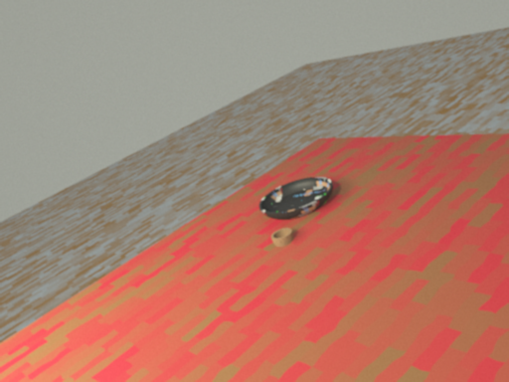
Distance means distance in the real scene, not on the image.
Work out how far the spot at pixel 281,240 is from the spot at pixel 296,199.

Approximately 141 millimetres

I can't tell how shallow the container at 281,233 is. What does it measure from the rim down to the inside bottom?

Approximately 9 millimetres

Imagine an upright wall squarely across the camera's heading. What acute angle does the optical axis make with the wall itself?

Approximately 71°

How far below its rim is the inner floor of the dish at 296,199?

Approximately 15 millimetres

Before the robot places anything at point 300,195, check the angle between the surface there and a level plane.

Approximately 1°

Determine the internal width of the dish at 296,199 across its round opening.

Approximately 113 millimetres

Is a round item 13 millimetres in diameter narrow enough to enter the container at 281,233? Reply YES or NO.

YES

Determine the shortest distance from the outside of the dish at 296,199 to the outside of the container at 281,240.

Approximately 36 millimetres

